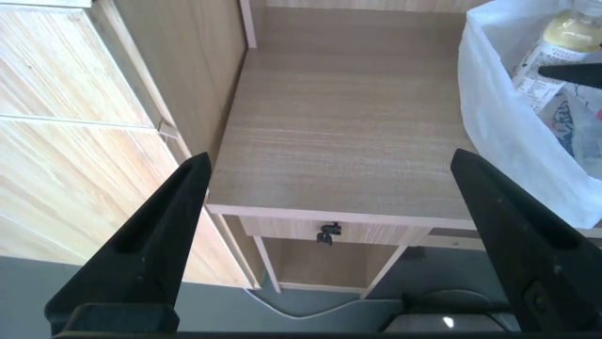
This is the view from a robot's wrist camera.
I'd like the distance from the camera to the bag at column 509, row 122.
The camera is 14.5 inches from the bag at column 509, row 122.
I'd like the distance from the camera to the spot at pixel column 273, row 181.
The camera is 16.6 inches from the spot at pixel column 273, row 181.
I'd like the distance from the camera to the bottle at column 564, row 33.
The camera is 15.2 inches from the bottle at column 564, row 33.
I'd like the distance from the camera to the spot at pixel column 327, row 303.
The camera is 39.9 inches from the spot at pixel column 327, row 303.
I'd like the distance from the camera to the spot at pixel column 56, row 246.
The camera is 32.7 inches from the spot at pixel column 56, row 246.
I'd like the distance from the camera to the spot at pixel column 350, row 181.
The camera is 16.6 inches from the spot at pixel column 350, row 181.
